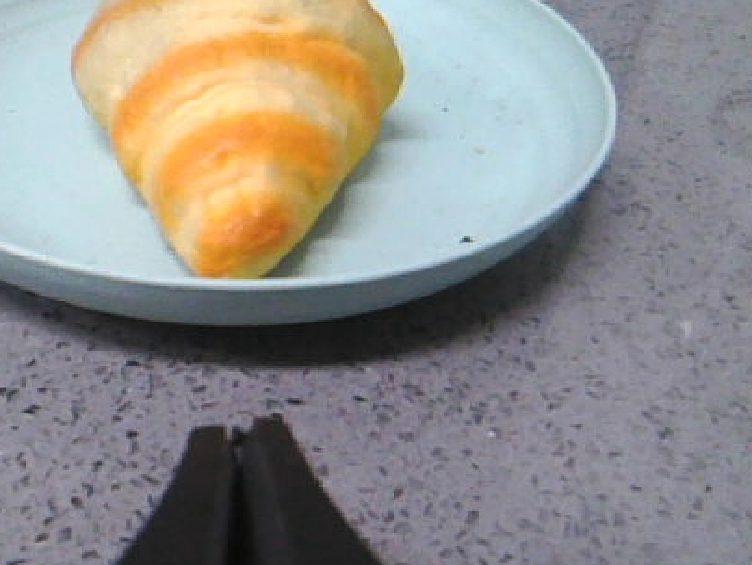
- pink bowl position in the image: not in this picture
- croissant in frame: yes
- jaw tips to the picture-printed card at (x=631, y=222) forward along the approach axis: no picture-printed card in view
